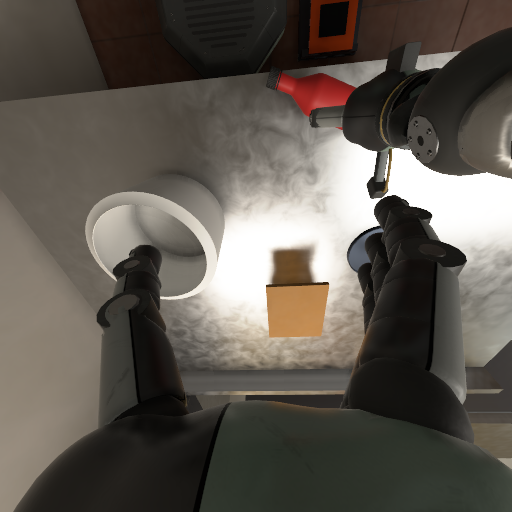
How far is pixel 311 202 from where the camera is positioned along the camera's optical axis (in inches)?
22.29

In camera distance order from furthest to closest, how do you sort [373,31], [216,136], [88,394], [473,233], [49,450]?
[373,31]
[88,394]
[49,450]
[473,233]
[216,136]

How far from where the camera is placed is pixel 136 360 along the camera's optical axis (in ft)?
0.216

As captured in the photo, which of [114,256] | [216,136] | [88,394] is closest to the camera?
[216,136]

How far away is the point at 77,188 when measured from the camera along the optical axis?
56.1 cm

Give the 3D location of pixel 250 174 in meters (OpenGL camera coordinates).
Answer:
(-0.014, 0.208, -0.529)

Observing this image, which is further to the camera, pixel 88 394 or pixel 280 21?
pixel 88 394

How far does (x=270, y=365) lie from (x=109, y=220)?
0.945 meters

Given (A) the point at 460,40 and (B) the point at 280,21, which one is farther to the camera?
(A) the point at 460,40

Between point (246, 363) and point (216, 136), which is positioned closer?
point (216, 136)

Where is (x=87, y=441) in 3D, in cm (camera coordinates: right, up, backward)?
(-3.1, -3.4, -3.8)

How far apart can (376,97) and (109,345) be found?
0.289 meters

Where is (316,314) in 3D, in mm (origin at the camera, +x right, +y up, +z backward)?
(192, -185, -656)

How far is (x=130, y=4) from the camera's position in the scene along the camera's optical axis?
973mm

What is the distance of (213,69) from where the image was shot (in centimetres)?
92.6

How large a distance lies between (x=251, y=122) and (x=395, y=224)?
47.9 centimetres

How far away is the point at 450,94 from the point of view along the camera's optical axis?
118 millimetres

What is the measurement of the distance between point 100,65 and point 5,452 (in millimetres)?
1682

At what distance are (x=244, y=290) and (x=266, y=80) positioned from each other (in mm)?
593

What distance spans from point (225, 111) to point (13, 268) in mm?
849

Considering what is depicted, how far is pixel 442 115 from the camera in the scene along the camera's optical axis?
0.123 metres

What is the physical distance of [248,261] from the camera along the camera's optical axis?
0.684 m

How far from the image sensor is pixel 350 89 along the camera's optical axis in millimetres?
383
